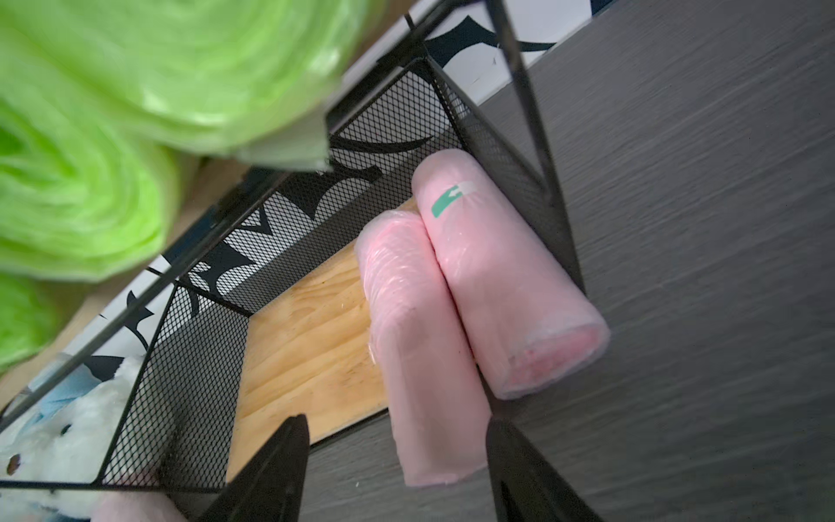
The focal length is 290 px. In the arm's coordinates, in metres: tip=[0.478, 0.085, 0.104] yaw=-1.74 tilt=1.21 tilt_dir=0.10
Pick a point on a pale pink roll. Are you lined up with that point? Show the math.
Pale pink roll: at (439, 408)
Where the gripper would land if it went straight down: (447, 443)
Offset right in the picture ≈ -0.002 m
Offset up in the picture ≈ 0.012 m
Picture right, in the arm's axes = (cos(yaw), sin(yaw)) = (cos(-1.74), sin(-1.74)) = (-0.168, -0.986)
Picture up, in the arm's axes = (-sin(yaw), cos(yaw)) = (0.986, -0.168)
Move = offset right · picture right + offset up · picture up = -0.002 · (-0.168, -0.986) + 0.012 · (0.986, -0.168) = (0.012, 0.000) m
Target = tip + move = (0.478, 0.085) + (0.012, 0.000) = (0.490, 0.085) m
Distance to move = √(0.012² + 0.000²) = 0.012 m
Lined up (within 0.02 m)? 0.012 < 0.02, so yes
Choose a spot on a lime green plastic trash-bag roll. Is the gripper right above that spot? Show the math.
Lime green plastic trash-bag roll: at (91, 189)
Where the gripper would land if it went straight down: (447, 443)
Offset right in the picture ≈ -0.001 m
Offset up in the picture ≈ 0.021 m
Picture right, in the arm's axes = (cos(yaw), sin(yaw)) = (cos(-1.74), sin(-1.74)) = (-0.168, -0.986)
Picture up, in the arm's axes = (-sin(yaw), cos(yaw)) = (0.986, -0.168)
Move = offset right · picture right + offset up · picture up = -0.001 · (-0.168, -0.986) + 0.021 · (0.986, -0.168) = (0.021, -0.003) m
Target = tip + move = (0.478, 0.085) + (0.021, -0.003) = (0.499, 0.082) m
Distance to move = √(0.021² + (-0.003)²) = 0.021 m
Lined up (within 0.02 m)? 0.021 ≥ 0.02, so no
